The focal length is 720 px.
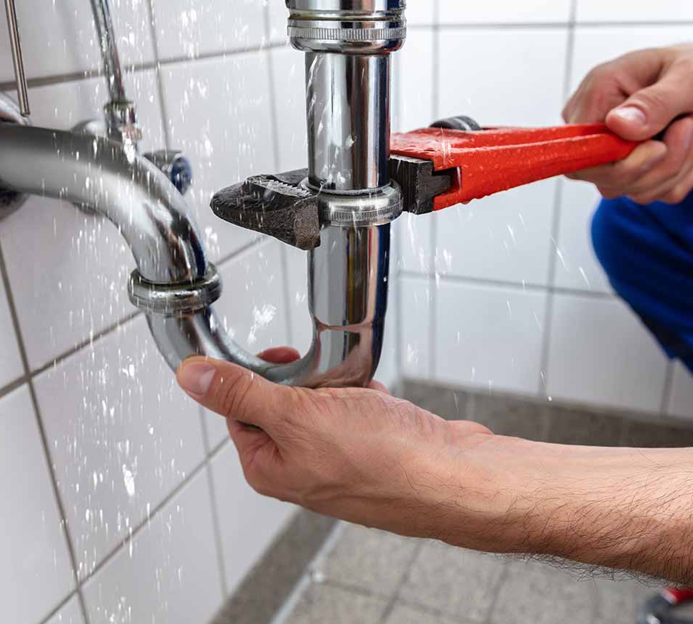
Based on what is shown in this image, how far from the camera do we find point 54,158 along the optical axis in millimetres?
329

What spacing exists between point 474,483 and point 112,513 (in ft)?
0.85

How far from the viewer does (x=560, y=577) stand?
34.1 inches

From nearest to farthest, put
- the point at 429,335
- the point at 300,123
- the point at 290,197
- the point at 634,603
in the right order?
the point at 290,197, the point at 300,123, the point at 634,603, the point at 429,335

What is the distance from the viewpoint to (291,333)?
0.67 metres

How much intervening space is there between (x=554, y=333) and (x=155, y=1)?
0.64 metres

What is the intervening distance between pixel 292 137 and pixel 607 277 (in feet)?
1.50

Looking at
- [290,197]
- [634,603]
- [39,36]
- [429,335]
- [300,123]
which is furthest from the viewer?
[429,335]

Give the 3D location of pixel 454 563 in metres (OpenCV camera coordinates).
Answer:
(0.13, 0.31, 0.89)

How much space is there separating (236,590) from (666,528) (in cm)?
45

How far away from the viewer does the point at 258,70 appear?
57 cm

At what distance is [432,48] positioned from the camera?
85 cm

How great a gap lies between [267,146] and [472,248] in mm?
407

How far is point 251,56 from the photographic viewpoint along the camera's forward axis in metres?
0.56

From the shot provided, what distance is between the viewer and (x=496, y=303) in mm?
931

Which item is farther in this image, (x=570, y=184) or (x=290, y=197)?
(x=570, y=184)

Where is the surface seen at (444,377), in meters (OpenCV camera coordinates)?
(0.14, 0.09, 1.01)

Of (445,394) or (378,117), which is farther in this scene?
(445,394)

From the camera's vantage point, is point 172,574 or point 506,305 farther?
point 506,305

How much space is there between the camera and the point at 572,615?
2.69 feet

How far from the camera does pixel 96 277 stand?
0.44 meters

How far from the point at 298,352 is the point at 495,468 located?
0.14 meters

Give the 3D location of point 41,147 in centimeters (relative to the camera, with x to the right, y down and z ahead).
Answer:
(-14, -8, 33)
